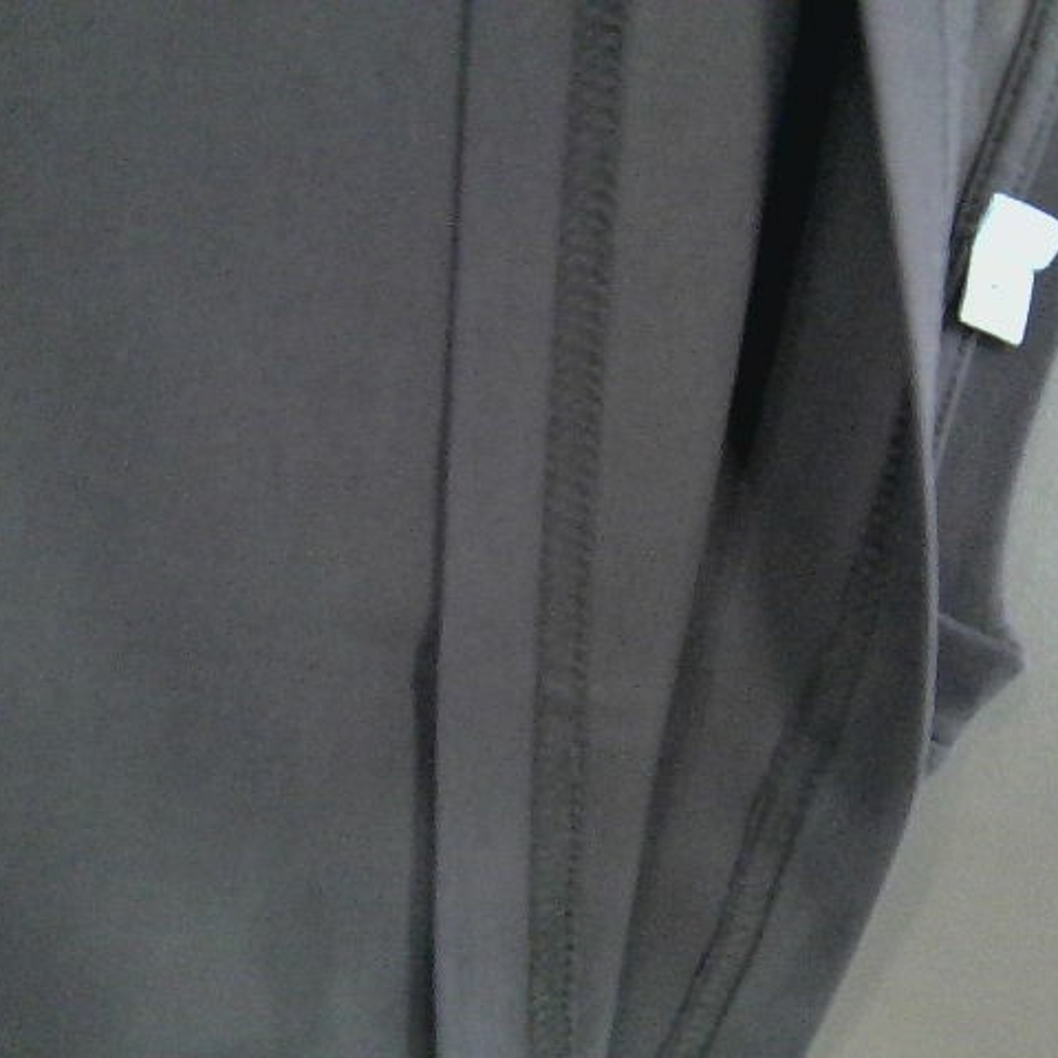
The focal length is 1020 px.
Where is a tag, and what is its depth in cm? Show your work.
Pixel: (1006, 270)
Edge pixels: (978, 334), (1031, 206)
Apparent size = √((1031 − 978)² + (334 − 206)²) = 139 px
Real size ≈ 2.0 cm
Depth = focal length × real size ÷ apparent size = 1020 × 2.0 ÷ 139 = 14.7 cm
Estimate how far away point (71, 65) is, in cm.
12.4
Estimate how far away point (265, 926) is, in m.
0.150
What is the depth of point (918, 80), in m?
0.136
